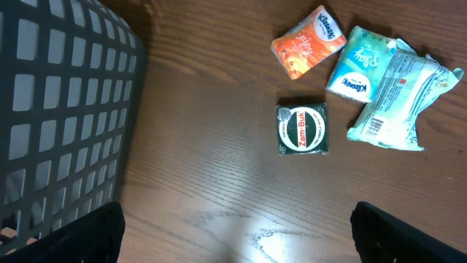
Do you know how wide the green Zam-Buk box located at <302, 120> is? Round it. 6 cm
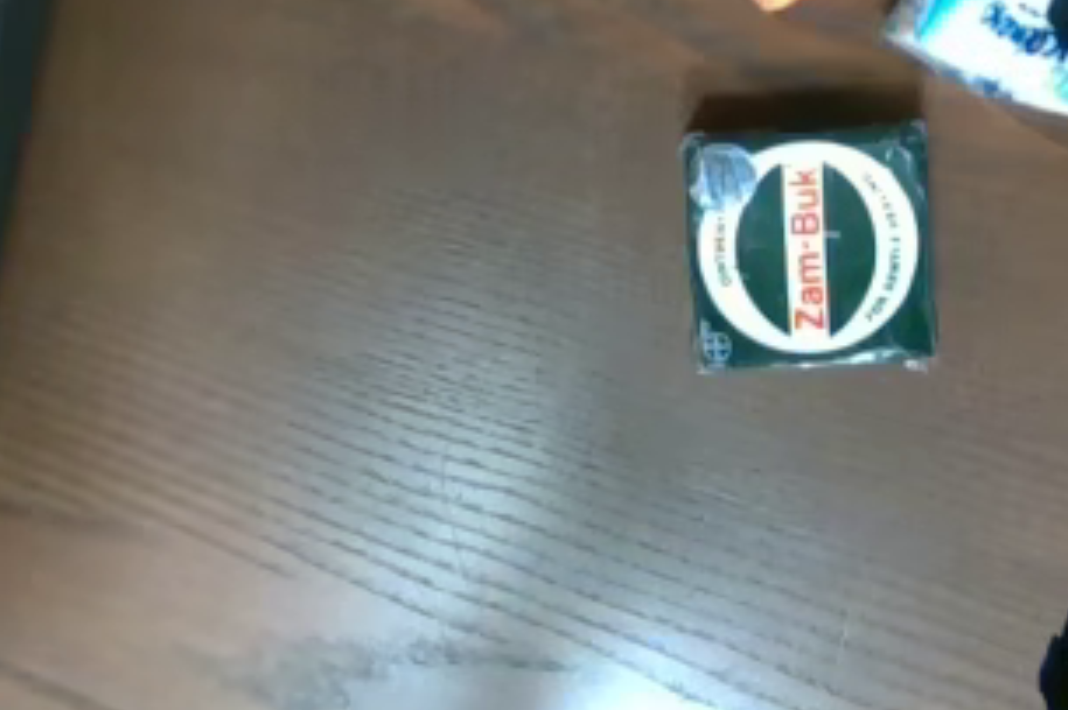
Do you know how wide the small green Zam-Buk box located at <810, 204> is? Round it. 6 cm
